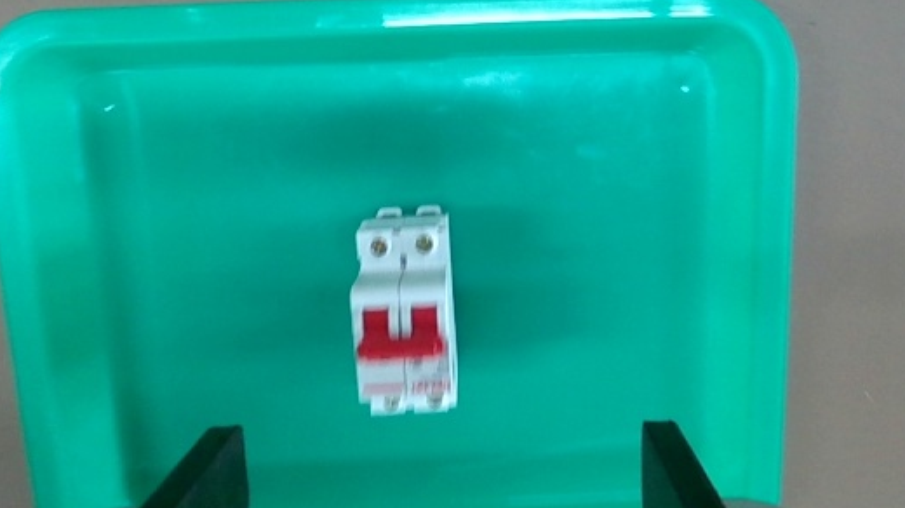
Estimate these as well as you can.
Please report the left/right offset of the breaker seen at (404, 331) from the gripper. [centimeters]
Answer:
1.9cm to the left.
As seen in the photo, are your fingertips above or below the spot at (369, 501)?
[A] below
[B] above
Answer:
B
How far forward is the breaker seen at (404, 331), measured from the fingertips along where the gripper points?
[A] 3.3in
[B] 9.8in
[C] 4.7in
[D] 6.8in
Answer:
A
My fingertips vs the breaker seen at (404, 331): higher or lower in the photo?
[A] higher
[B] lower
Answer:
B
